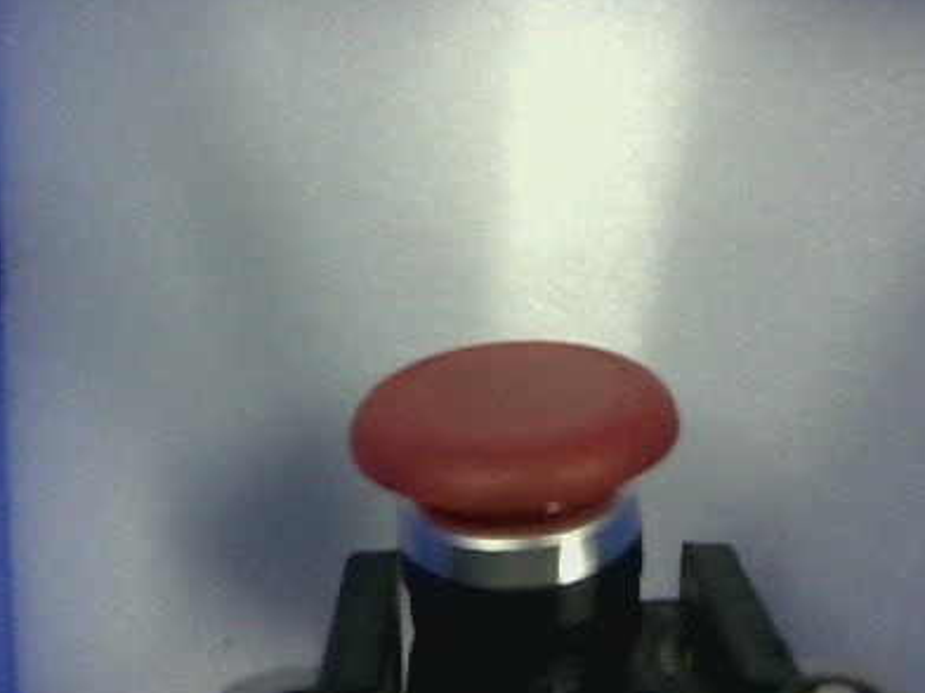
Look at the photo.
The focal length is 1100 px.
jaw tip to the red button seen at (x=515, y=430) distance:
0.047 m
